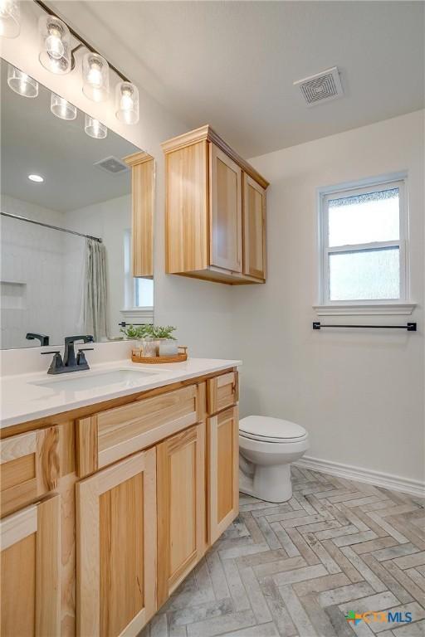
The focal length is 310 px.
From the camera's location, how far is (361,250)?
7.69ft

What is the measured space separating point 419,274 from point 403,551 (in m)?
1.58

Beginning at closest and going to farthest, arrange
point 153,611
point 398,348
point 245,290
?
point 153,611 → point 398,348 → point 245,290

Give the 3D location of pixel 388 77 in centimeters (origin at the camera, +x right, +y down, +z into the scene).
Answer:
(101, -138, 179)

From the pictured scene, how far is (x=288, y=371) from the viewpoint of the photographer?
2525mm

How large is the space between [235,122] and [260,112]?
0.20 m

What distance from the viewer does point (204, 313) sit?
2.39m

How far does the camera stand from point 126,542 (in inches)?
37.8

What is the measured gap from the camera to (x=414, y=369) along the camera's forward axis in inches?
81.8

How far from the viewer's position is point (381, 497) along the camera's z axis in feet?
6.59

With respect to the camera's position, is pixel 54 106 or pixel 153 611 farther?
pixel 54 106

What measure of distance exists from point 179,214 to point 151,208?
0.17 meters

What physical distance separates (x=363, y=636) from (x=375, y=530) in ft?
2.19

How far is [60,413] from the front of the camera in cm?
79

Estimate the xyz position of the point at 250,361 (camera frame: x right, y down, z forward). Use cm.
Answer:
(33, 37, 270)

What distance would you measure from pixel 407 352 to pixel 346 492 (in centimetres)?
102

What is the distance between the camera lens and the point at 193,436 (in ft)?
4.25

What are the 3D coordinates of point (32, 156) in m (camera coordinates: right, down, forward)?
(-0.76, -0.68, 1.32)

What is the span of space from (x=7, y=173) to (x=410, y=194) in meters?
2.31

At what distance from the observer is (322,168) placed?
7.84 feet

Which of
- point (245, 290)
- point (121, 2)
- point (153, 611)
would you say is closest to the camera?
point (153, 611)

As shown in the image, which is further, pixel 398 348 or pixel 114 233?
pixel 398 348
